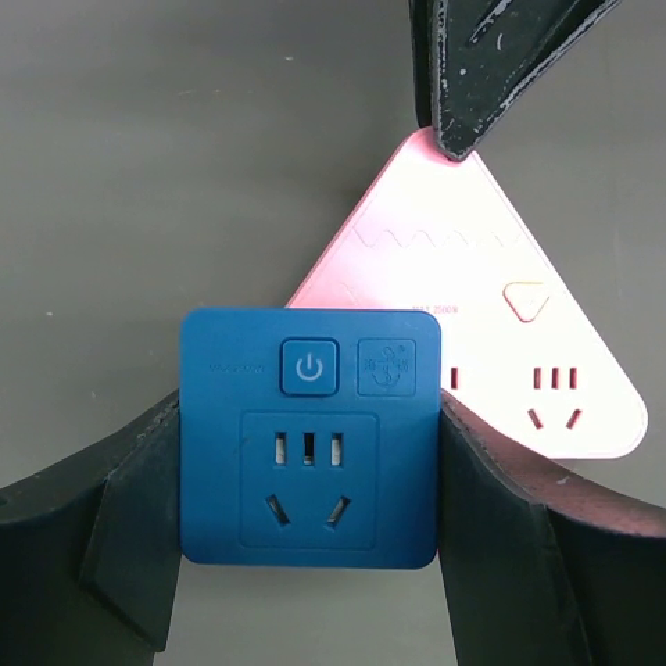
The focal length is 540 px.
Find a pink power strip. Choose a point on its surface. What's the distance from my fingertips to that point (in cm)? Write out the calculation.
Where the fingertips would meet: pixel (310, 403), depth ≈ 14.9 cm
Pink power strip: pixel (433, 242), depth ≈ 18.0 cm
Ahead = object depth - fingertip depth = 18.0 - 14.9 = 3.1 cm
Right of the fingertips ≈ 4.1 cm
Down from the fingertips ≈ -5.0 cm
Straight-line distance = √(ahead² + right² + down²) = √(3.1² + 4.1² + (-5.0)²) = 7.2 cm
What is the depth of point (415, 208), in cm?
18.1
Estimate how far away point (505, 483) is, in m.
0.084
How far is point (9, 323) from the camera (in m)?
0.213
